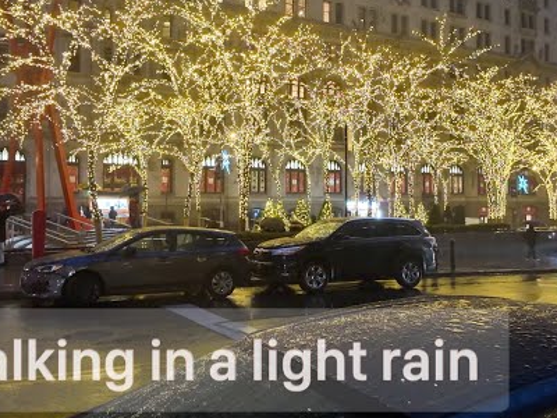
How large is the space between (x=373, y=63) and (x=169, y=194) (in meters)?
21.6

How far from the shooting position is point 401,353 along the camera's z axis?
8.52 feet

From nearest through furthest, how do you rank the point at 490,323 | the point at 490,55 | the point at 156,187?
the point at 490,323, the point at 156,187, the point at 490,55

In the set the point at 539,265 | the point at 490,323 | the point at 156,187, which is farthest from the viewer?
the point at 156,187

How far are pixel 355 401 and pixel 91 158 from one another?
86.0ft

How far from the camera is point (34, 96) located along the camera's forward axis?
29.6 meters

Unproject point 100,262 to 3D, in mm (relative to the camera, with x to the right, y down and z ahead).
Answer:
(-3560, 1070, 14805)

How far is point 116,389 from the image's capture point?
25.0 feet

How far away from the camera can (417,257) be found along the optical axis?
18.4 m

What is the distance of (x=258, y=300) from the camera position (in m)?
15.8

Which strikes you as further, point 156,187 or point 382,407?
point 156,187

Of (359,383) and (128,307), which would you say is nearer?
(359,383)

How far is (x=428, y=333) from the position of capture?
2769mm

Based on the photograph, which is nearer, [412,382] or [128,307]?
[412,382]

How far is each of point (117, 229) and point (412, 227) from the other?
16171 millimetres

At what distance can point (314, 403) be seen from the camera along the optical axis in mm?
2360

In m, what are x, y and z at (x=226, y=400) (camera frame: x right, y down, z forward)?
(-0.18, 0.67, 2.57)

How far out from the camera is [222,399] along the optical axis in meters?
2.59

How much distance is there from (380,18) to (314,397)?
6265 cm

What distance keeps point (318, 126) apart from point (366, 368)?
34.8 meters

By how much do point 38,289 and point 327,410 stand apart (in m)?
13.2

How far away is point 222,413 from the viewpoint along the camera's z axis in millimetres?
2463

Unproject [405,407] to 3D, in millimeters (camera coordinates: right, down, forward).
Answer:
(391, 607, 2219)
